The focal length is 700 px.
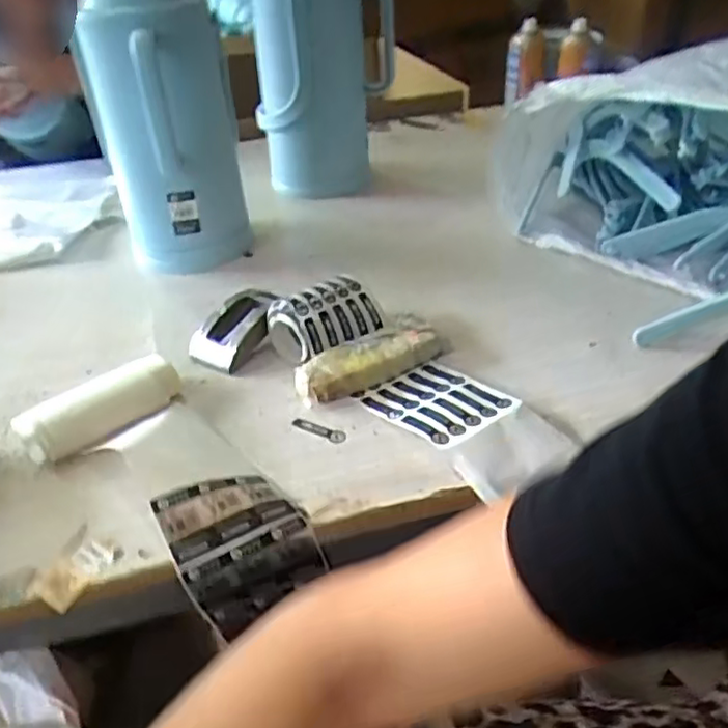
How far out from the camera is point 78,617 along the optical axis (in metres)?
0.497

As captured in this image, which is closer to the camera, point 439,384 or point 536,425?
point 536,425

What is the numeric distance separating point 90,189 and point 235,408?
0.615 metres

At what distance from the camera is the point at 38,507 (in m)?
0.562

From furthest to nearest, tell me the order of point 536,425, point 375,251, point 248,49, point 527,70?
point 248,49, point 527,70, point 375,251, point 536,425

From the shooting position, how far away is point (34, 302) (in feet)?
2.736

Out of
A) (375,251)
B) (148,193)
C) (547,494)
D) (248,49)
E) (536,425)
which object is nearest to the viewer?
(547,494)

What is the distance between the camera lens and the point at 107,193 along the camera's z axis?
3.442 ft

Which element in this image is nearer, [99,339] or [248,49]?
[99,339]

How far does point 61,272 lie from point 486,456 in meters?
0.637

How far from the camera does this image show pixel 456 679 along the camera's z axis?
30.5cm

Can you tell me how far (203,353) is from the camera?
71.6 cm

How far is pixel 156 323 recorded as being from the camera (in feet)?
2.625

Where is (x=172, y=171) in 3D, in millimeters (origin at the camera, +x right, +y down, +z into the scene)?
(-215, -216, 784)

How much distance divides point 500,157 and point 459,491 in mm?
541

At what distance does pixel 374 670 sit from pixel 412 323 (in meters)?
0.422

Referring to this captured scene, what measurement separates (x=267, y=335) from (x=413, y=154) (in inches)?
23.76

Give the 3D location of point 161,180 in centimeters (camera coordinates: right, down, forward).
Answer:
(-23.0, -20.8, 79.2)

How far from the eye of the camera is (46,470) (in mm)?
590

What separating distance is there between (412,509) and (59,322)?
50.0 cm

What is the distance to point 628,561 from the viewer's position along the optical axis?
0.859 feet

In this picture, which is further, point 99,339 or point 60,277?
point 60,277

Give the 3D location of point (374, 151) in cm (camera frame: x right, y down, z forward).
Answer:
(1.8, -35.2, 115.8)
